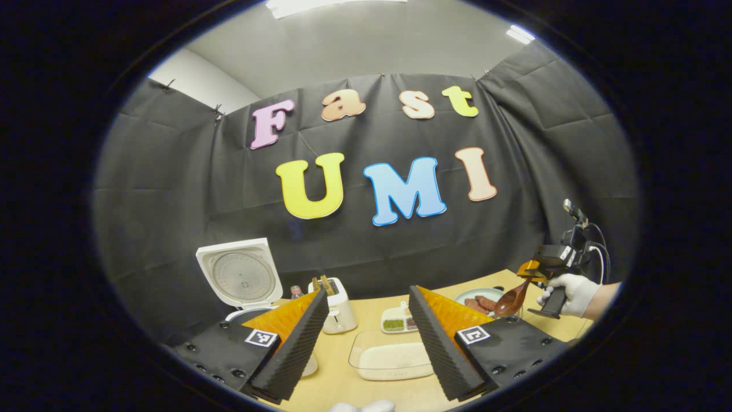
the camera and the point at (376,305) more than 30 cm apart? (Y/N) Y
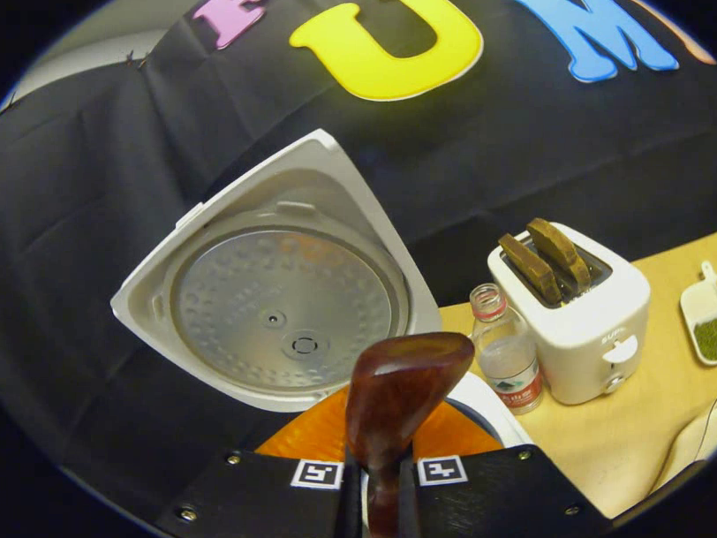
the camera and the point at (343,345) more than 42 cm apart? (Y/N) N
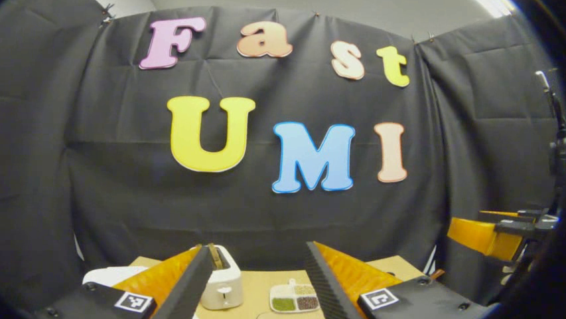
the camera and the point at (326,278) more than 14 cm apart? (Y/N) N
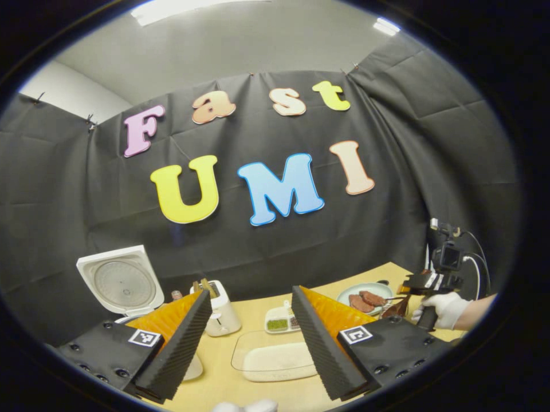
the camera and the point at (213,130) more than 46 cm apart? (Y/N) Y
